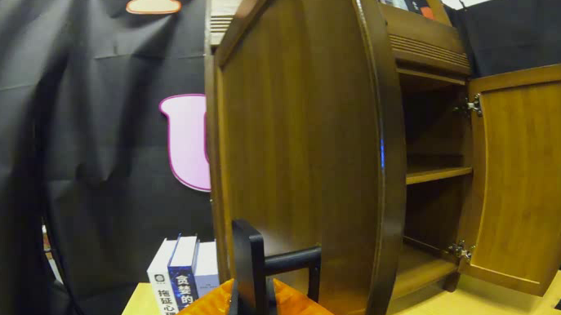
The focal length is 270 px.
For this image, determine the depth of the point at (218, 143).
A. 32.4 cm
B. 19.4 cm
A

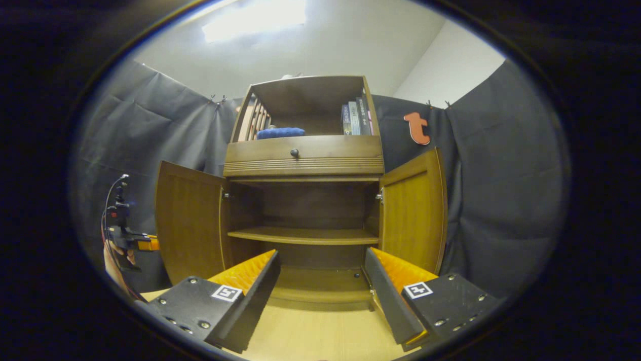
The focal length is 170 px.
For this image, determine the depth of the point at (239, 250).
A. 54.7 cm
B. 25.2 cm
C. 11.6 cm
A

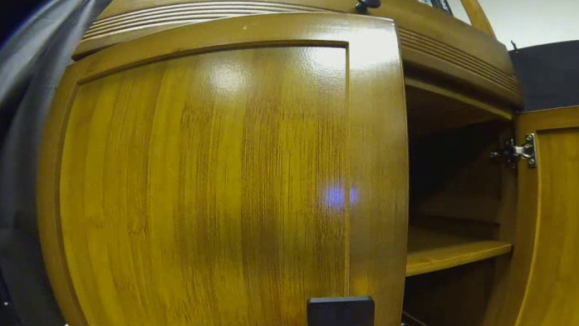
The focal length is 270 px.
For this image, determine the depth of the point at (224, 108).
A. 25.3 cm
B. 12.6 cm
B

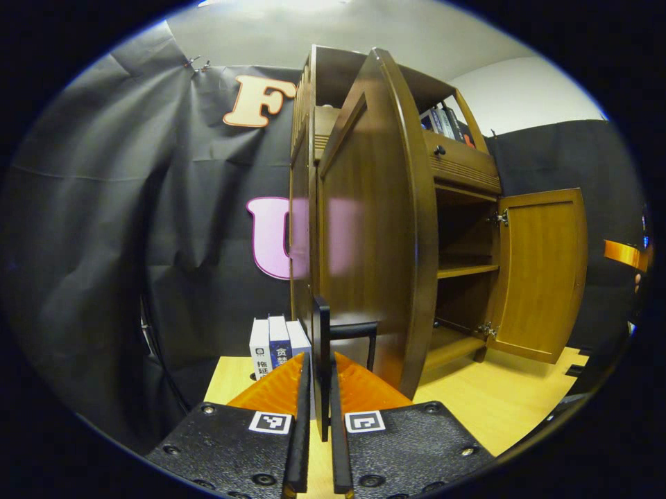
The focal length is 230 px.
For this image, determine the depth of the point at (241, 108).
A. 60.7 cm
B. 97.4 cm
A

